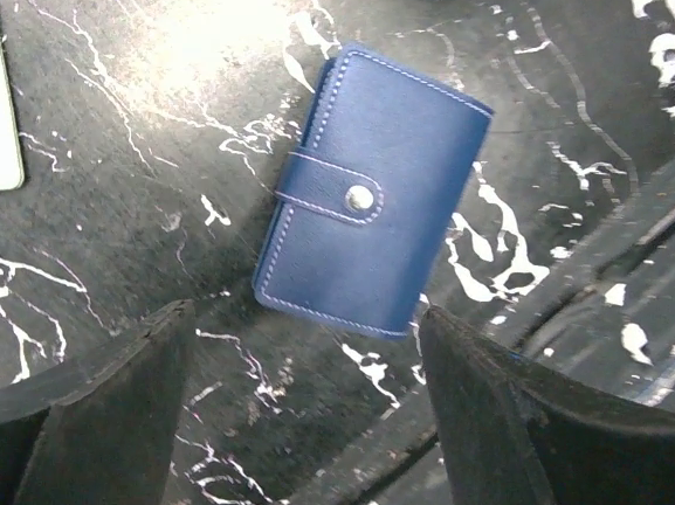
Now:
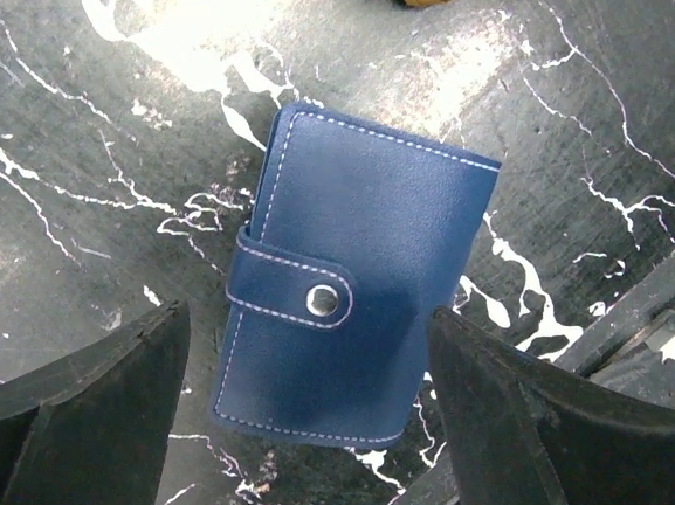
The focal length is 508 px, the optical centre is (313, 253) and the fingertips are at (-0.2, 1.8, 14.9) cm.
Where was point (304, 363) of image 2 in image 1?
[337, 252]
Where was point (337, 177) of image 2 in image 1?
[377, 105]
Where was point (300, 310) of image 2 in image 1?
[339, 206]
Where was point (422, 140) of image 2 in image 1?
[439, 84]
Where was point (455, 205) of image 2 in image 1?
[461, 137]
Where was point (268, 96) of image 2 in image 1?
[319, 49]
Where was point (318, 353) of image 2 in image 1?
[350, 244]
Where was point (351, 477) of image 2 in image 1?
[354, 387]
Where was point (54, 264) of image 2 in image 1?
[131, 168]
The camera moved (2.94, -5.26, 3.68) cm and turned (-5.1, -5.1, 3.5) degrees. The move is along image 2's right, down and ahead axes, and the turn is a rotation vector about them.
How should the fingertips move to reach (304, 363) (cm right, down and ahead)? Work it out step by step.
Match in image 1: (337, 252)
Lens distortion: small
Without the rotation = (337, 252) rotated by (5.1, 5.1, -3.5) degrees = (381, 204)
Shift in y = 204 - 363 = -159 px
Pixels from centre = 204 - 253 = -49 px
Depth = (focal length * move down - pixels from centre * move ahead) / shift = (508 * (-5.26) - (-49) * 3.68) / (-159) = (-2672.08 - (-180.32)) / (-159) = -2491.76 / (-159) = 15.7 cm
Right of the camera = (x - centre x) * depth / focal length = (304 - 313) * 15.7 / 508 = -0.3 cm
Down from the camera = (y - centre y) * depth / focal length = (363 - 253) * 15.7 / 508 = 3.4 cm
From the fingertips = (right, down, depth) - fingertips = (-0.3, 3.4, 15.7) - (-0.2, 1.8, 14.9) = (-0.1, 1.6, 0.8) cm
Between the fingers? maybe
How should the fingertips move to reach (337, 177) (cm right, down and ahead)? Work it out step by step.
Match in image 1: (377, 105)
Lens distortion: small
Without the rotation = (377, 105) rotated by (5.1, 5.1, -3.5) degrees = (415, 47)
Shift in y = 47 - 177 = -130 px
Pixels from centre = 47 - 253 = -206 px
Depth = (focal length * move down - pixels from centre * move ahead) / shift = (508 * (-5.26) - (-206) * 3.68) / (-130) = (-2672.08 - (-758.08)) / (-130) = -1914 / (-130) = 14.7 cm
Right of the camera = (x - centre x) * depth / focal length = (337 - 313) * 14.7 / 508 = 0.7 cm
Down from the camera = (y - centre y) * depth / focal length = (177 - 253) * 14.7 / 508 = -2.2 cm
From the fingertips = (right, down, depth) - fingertips = (0.7, -2.2, 14.7) - (-0.2, 1.8, 14.9) = (0.9, -4.0, -0.2) cm
Between the fingers? no
